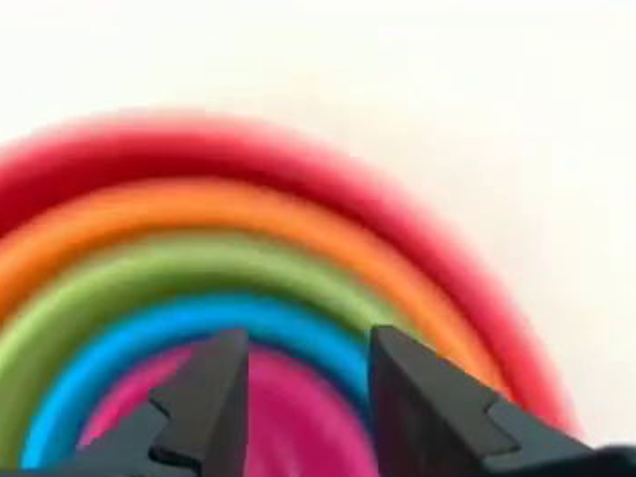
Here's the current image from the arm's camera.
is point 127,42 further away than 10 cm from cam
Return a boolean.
true
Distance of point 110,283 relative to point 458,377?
16.1 cm
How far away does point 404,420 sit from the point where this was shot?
8.7 cm
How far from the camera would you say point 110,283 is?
21.2 cm
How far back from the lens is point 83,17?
32.5 cm
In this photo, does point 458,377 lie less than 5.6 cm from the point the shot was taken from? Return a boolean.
false
